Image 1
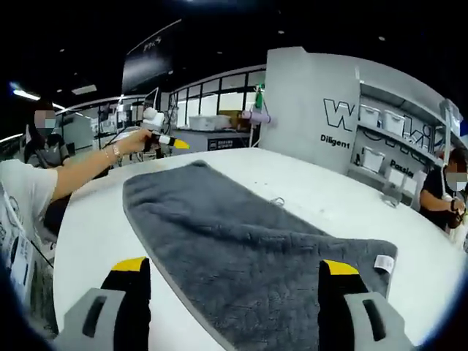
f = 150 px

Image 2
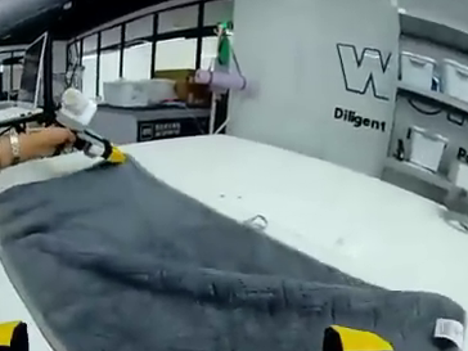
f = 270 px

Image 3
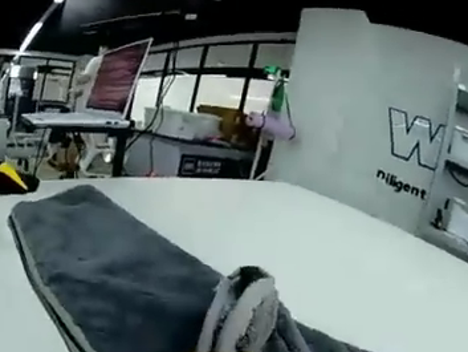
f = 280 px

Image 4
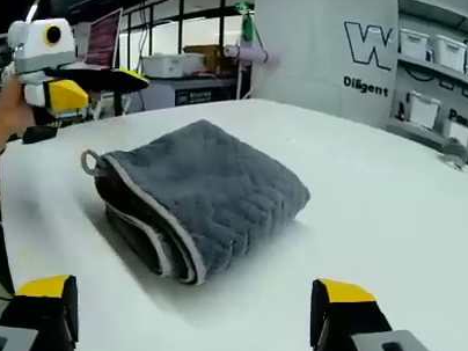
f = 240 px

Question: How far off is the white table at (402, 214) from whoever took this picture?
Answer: 327 mm

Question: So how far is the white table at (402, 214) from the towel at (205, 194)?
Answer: 326 mm

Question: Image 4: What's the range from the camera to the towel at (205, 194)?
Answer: 218 mm

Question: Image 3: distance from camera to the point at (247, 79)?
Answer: 3993 mm

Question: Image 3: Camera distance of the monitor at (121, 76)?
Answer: 745 mm

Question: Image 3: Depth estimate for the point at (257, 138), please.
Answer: 2821 mm

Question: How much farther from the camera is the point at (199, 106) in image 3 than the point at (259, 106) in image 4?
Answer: 2473 mm

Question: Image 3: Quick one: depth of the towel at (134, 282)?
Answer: 223 mm

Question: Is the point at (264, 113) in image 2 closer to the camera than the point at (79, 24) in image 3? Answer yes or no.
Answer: no

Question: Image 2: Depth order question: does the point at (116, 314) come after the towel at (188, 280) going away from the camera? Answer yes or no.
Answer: no

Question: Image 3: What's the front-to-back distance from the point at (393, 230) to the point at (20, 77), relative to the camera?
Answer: 4033 mm

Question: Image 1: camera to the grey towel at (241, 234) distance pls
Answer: 246 mm

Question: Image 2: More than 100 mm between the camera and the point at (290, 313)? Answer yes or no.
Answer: yes

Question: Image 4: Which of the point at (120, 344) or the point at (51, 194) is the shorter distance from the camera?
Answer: the point at (120, 344)

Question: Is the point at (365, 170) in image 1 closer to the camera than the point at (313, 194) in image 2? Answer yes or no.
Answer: no

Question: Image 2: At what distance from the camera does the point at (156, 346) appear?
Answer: 171 mm

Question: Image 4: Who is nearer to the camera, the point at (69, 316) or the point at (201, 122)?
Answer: the point at (69, 316)

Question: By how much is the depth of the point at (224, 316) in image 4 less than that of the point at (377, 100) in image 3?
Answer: 2288 mm

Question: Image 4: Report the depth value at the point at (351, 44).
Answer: 2178 mm

